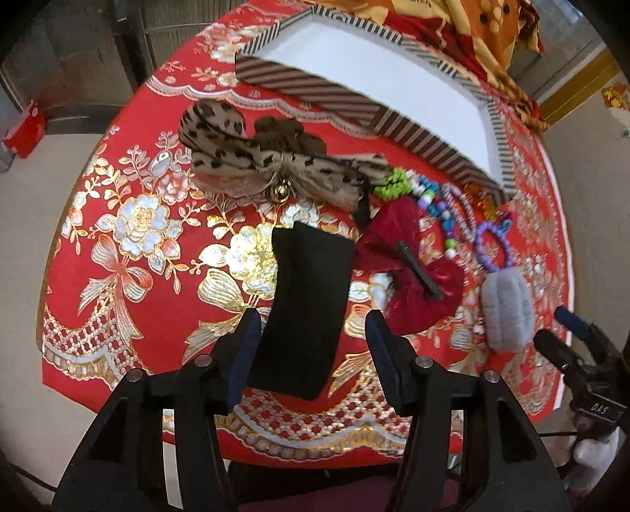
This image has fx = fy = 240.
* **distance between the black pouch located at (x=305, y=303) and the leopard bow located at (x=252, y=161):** 9cm
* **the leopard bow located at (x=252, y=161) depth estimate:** 13cm
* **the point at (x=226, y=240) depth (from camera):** 16cm
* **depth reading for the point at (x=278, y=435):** 14cm
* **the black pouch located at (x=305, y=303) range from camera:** 13cm
